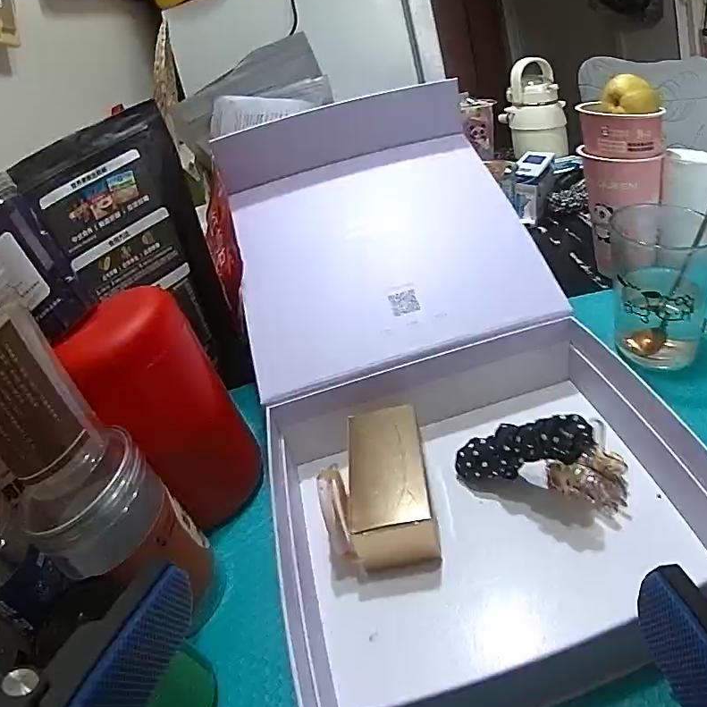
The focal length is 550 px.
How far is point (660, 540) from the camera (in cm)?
27.7
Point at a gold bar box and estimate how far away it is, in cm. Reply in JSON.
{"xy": [390, 509], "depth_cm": 28.5}
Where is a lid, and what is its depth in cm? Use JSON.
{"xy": [384, 255], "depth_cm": 39.8}
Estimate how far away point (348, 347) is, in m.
0.36
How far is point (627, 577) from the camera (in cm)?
26.5
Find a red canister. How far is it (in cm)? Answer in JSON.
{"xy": [136, 360], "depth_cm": 28.0}
